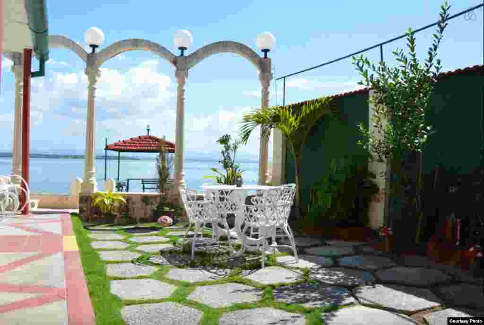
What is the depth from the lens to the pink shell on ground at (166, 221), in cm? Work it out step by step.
Edges: (157, 221), (173, 221)
Real size across the line of sight ≈ 29.9 cm
Size in pixels = 173 - 157 = 16 px
Focal length ≈ 400 px
Distance = focal length * real size / size in pixels = 400 * 29.9 / 16 = 747.5 cm
